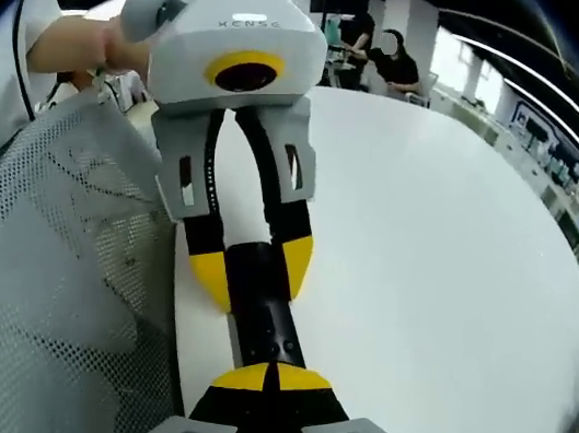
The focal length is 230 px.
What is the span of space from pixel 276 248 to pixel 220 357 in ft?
0.280

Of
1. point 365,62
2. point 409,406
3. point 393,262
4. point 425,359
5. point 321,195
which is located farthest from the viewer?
point 365,62

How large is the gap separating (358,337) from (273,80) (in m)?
0.167

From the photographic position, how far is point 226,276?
14.6 cm

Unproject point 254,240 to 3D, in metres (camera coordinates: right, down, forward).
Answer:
(-0.031, 0.021, 0.202)

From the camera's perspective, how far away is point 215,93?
0.086 meters

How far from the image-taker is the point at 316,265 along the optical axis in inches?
7.46

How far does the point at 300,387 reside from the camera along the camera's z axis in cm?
7.4

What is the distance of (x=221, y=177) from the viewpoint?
0.264m

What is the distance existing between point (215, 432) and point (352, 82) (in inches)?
91.76

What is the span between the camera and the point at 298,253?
0.157 meters

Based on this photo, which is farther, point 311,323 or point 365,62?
point 365,62

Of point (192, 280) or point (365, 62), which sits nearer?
point (192, 280)

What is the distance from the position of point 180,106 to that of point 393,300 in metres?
0.202

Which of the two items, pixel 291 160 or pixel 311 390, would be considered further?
pixel 291 160

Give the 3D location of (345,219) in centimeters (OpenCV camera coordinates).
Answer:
(5.8, 0.2, 23.4)

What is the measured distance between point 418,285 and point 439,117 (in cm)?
92.8

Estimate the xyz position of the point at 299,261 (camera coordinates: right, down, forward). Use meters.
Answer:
(0.007, 0.032, 0.160)

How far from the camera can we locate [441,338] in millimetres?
147

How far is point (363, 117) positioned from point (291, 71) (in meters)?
0.483

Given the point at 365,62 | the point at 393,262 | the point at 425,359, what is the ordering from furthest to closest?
the point at 365,62, the point at 393,262, the point at 425,359

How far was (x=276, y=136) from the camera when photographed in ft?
0.424

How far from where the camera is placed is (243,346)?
0.432 feet
